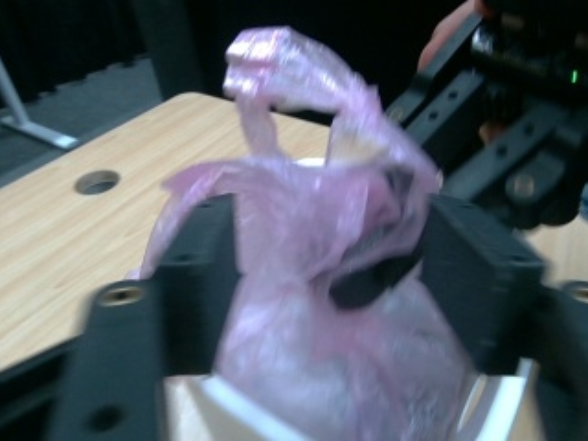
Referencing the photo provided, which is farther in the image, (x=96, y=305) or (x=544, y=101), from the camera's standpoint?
(x=544, y=101)

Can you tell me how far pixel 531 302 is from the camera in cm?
7.2

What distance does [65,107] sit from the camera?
2.11 meters

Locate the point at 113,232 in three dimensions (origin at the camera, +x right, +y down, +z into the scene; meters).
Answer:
(-0.179, 0.012, 0.395)

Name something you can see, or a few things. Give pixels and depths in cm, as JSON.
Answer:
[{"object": "bunched bag", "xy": [315, 228], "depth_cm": 13.6}]

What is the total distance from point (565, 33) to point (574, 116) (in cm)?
2.9

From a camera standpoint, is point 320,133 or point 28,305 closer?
point 28,305

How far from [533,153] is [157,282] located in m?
0.12

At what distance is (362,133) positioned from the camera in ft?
0.47

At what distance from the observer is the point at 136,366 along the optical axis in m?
0.06

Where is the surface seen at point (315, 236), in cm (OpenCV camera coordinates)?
(0.7, 0.5, 13.6)

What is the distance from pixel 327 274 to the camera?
0.441 ft

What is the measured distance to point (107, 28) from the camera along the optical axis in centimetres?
236.2

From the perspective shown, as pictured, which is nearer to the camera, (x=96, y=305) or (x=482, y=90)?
(x=96, y=305)

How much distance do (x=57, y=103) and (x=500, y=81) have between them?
247.8 centimetres

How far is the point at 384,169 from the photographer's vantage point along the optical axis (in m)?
0.14

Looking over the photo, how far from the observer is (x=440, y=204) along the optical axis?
9.6 cm

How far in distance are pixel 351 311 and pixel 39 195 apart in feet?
1.41
